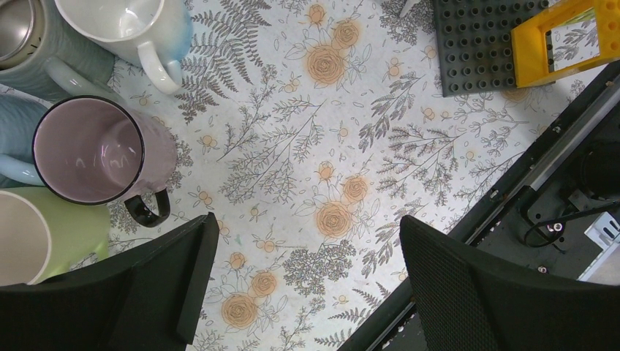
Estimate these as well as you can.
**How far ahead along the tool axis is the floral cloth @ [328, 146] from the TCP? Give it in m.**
0.171

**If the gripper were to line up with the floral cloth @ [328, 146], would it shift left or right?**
right

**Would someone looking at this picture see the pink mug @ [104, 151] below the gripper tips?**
no

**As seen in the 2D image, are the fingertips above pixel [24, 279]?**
yes

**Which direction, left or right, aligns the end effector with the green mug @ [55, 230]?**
left

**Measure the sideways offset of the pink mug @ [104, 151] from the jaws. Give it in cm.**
left by 22.0

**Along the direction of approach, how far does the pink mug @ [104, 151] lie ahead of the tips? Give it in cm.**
15.4

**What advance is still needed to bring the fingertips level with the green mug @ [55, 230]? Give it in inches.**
1.7

